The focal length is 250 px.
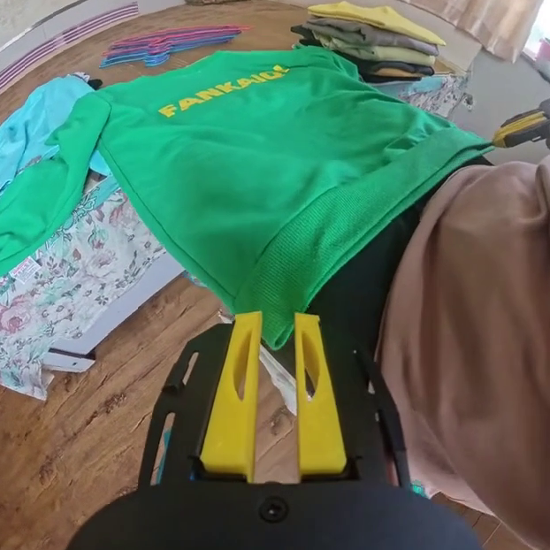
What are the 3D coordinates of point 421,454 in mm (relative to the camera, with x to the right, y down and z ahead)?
(119, 140, 145)

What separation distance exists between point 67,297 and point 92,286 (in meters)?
0.07

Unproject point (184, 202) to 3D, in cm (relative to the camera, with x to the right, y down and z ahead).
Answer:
(-11.3, -9.2, 29.8)

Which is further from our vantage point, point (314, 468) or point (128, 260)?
point (128, 260)

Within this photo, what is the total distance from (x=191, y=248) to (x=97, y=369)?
2.914 ft

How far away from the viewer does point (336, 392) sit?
75 mm

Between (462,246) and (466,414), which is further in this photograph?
(462,246)

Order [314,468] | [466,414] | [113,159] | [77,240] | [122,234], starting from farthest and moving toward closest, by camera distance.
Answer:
[122,234] > [77,240] > [113,159] > [466,414] > [314,468]

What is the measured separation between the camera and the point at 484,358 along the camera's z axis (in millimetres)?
112

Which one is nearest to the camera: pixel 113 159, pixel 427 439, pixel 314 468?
pixel 314 468

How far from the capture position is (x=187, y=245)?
26.2 centimetres

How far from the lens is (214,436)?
6.2cm

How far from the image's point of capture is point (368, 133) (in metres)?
0.36

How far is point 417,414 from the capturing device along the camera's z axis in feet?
0.48

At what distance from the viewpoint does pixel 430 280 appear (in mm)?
173

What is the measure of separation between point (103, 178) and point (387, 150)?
46.2cm

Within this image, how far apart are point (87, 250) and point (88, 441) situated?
31.34 inches

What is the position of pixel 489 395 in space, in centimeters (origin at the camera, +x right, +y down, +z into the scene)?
(12.8, 6.6, 10.2)

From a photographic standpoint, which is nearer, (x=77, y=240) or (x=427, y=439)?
(x=427, y=439)

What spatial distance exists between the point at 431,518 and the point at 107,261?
635 mm

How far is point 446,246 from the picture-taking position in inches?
6.60

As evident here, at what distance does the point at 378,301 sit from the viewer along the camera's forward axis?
0.20 meters

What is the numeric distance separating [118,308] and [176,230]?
0.59 meters
